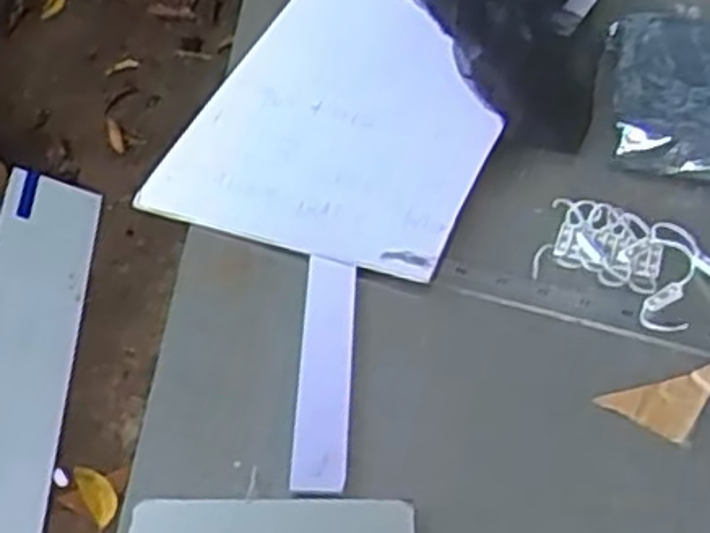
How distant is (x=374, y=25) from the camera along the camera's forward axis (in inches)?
29.99

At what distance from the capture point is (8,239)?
164.6 cm

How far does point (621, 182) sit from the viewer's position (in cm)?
66.9

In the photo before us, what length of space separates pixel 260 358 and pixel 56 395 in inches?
45.25

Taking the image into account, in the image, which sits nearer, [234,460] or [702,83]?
[234,460]

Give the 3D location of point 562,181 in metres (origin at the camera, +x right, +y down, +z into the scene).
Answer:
(0.139, -0.057, 0.669)

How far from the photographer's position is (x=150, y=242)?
1646 mm

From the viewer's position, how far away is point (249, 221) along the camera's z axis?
0.63 meters

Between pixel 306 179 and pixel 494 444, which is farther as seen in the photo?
pixel 306 179

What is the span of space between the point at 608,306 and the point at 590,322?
1.6 cm

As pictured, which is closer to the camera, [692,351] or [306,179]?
[692,351]

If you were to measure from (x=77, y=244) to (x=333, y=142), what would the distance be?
105.5 centimetres

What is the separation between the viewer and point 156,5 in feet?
6.82

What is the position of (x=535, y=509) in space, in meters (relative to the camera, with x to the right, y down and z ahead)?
(0.092, 0.124, 0.511)

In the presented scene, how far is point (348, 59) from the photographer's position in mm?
739

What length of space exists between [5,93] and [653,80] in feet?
4.93

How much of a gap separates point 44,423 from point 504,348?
47.23 inches

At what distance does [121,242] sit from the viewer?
1654 mm

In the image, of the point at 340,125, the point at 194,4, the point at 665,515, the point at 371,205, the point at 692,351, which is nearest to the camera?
the point at 665,515

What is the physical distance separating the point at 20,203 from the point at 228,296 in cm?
116.6

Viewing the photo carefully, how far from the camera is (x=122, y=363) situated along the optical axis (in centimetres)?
149.2

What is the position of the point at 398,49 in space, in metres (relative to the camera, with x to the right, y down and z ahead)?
(0.032, -0.160, 0.738)

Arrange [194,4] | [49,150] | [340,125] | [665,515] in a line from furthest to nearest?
[194,4] → [49,150] → [340,125] → [665,515]
